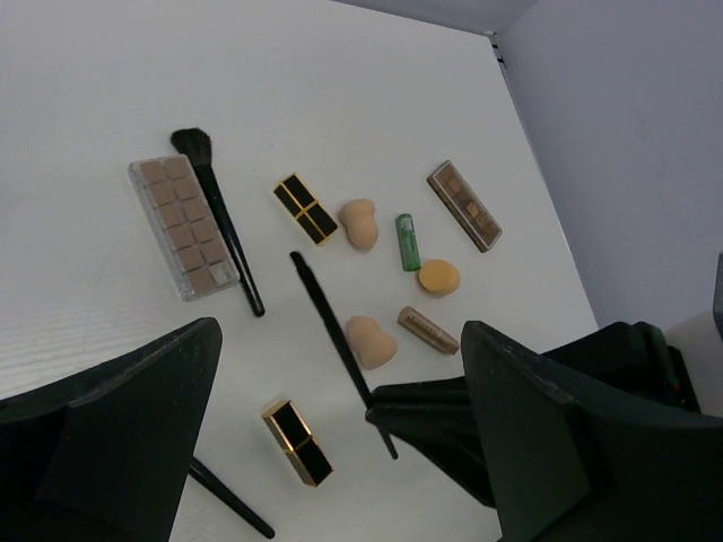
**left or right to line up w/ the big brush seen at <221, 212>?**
left

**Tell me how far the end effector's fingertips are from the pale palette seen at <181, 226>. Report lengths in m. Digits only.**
0.282

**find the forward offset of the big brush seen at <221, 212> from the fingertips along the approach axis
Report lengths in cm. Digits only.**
22.2

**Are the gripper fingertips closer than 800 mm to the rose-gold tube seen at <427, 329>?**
Yep

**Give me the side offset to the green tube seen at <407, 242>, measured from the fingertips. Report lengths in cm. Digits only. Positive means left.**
-6.2

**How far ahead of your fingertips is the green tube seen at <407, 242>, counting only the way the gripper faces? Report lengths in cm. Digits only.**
27.6

